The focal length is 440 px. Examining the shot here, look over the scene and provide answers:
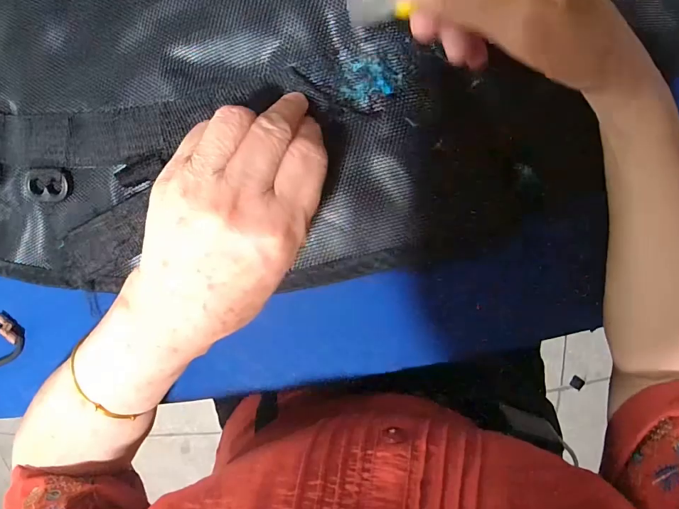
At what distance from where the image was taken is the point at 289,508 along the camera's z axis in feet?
0.663

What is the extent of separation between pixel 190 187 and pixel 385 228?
12.4cm

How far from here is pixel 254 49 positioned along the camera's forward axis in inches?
9.30

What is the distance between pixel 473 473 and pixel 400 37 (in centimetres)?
24.6

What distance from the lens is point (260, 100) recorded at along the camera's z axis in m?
0.242

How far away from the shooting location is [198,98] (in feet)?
0.782

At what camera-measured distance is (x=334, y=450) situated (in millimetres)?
236

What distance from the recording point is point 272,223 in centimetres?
18.5

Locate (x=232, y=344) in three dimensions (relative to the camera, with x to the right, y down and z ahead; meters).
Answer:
(-0.071, 0.060, 0.281)

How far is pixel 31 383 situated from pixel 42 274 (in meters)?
0.117

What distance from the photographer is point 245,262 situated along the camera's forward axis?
189mm

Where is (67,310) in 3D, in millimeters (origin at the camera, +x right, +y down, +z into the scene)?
(-203, 37, 279)

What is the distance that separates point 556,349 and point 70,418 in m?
1.137

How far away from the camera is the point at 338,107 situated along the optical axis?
0.245 m

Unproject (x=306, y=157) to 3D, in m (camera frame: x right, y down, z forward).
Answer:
(-0.014, -0.046, 0.200)

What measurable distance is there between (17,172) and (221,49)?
170 mm

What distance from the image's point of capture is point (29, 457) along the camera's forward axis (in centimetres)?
24.3
